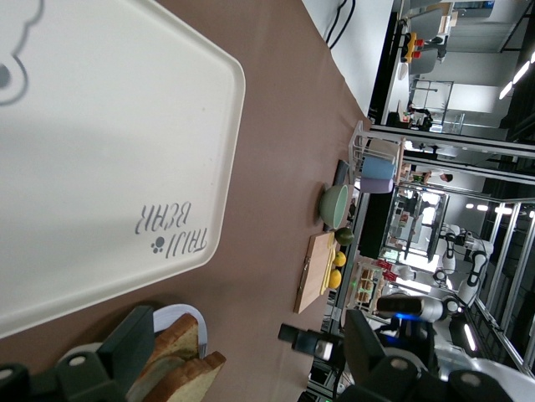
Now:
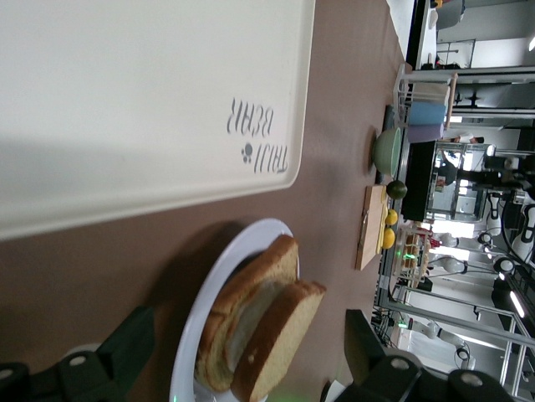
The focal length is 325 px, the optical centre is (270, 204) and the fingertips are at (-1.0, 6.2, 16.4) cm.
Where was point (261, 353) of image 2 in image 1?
out of view
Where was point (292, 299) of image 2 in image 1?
[169, 388]
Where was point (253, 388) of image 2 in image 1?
out of view
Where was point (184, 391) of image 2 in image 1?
out of view
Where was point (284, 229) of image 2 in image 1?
[189, 308]
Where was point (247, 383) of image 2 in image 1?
out of view
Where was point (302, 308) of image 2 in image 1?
[183, 392]
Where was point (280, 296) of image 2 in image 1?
[162, 381]
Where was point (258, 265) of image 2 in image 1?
[154, 345]
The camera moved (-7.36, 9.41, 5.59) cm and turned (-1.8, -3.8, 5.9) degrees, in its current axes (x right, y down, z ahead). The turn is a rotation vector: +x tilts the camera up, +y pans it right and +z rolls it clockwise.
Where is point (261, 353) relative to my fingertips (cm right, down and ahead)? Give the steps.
Match in image 1: out of view, so can't triangulate
Depth by eye: about 23.8 cm
Right of the camera = (x - centre x) * depth / focal length = (261 - 270) * 23.8 / 325 = -0.7 cm
Down from the camera = (y - centre y) * depth / focal length = (353 - 204) * 23.8 / 325 = 10.9 cm
From the fingertips = (right, down, depth) - fingertips = (-0.7, 10.9, 23.8) - (-1.0, 6.2, 16.4) = (0.3, 4.7, 7.4) cm
Between the fingers? no
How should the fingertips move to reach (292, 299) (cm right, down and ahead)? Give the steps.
Match in image 1: (169, 388)
Lens distortion: small
Without the rotation = (169, 388) rotated by (1.8, 3.8, -5.9) degrees = (212, 380)
Parallax in y = 380 - 299 = 81 px
Pixels from centre = 380 - 204 = 176 px
Depth = (focal length * move down - pixels from centre * move ahead) / parallax = (325 * 9.41 - 176 * 5.59) / 81 = (3058.25 - 983.84) / 81 = 2074.41 / 81 = 25.6 cm
Right of the camera = (x - centre x) * depth / focal length = (292 - 270) * 25.6 / 325 = 1.7 cm
Down from the camera = (y - centre y) * depth / focal length = (299 - 204) * 25.6 / 325 = 7.5 cm
From the fingertips = (right, down, depth) - fingertips = (1.7, 7.5, 25.6) - (-1.0, 6.2, 16.4) = (2.7, 1.3, 9.2) cm
Between the fingers? no
